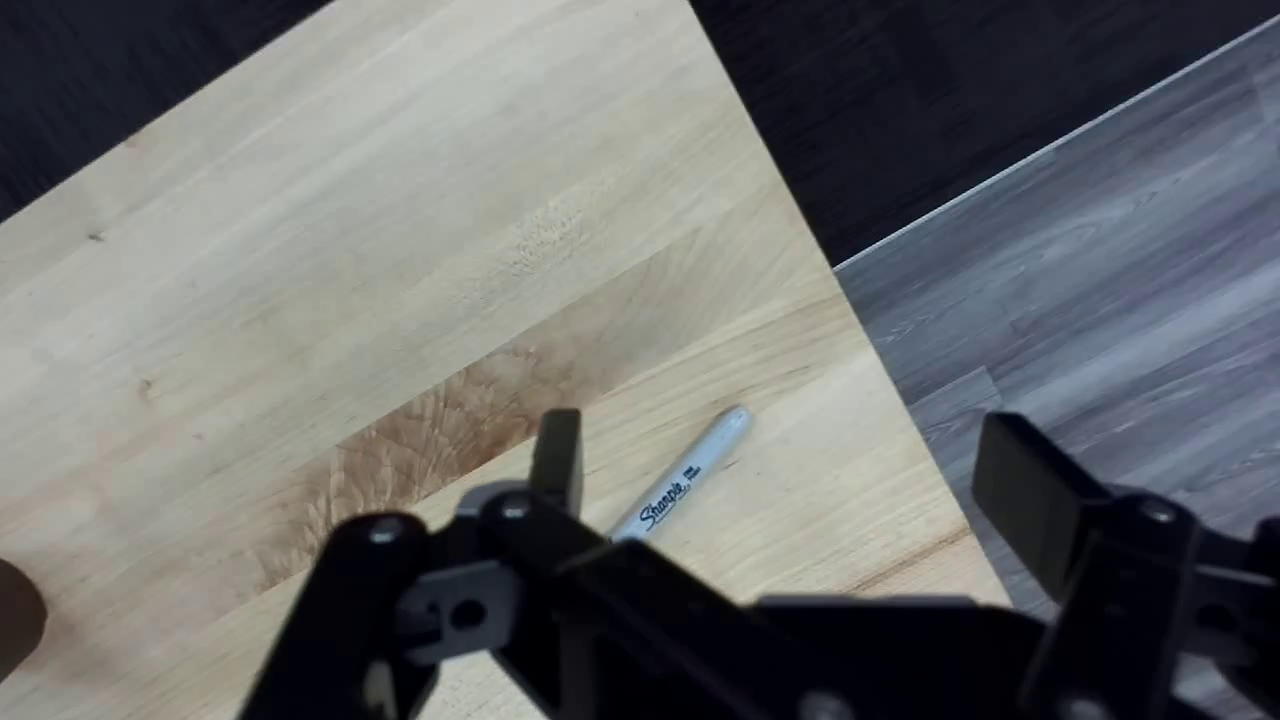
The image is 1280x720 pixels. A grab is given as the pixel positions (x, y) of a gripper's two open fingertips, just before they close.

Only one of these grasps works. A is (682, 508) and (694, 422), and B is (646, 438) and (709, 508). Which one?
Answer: B

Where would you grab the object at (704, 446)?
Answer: [[661, 440], [714, 492]]

